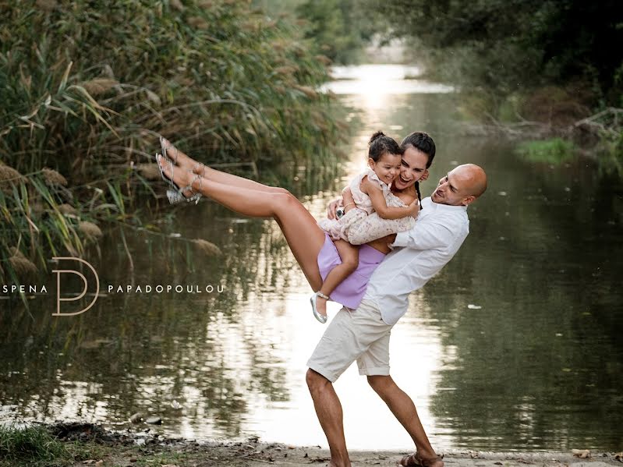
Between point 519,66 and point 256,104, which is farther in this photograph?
point 519,66

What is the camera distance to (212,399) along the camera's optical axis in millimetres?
12118

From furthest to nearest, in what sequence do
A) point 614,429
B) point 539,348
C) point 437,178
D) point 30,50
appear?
point 437,178, point 30,50, point 539,348, point 614,429

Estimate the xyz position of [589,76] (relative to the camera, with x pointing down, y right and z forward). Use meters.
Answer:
(-3.30, 5.84, 43.83)

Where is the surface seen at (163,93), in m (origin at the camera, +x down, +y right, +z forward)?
(-1.48, -1.56, 21.98)

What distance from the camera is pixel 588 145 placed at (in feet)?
142

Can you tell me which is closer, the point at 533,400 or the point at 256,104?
the point at 533,400

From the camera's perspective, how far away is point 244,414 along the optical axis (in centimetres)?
1160

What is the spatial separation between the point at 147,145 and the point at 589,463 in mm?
13646

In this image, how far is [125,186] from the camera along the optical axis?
24.1m

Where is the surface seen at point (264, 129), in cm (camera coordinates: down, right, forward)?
(-126, -57, 2518)

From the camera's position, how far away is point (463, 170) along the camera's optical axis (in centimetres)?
914

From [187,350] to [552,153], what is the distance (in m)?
27.3

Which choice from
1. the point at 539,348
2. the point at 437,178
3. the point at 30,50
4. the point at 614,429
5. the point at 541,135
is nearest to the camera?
the point at 614,429

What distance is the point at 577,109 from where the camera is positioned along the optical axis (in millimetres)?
44954

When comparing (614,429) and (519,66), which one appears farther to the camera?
(519,66)

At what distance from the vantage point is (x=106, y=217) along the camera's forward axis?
1748cm

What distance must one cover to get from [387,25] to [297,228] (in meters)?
45.9

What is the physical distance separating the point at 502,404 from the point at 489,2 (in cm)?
3400

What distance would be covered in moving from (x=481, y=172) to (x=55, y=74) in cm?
1037

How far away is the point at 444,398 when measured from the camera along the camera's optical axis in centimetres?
1219

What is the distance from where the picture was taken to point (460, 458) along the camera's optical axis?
32.7 feet

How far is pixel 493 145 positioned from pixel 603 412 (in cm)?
3300
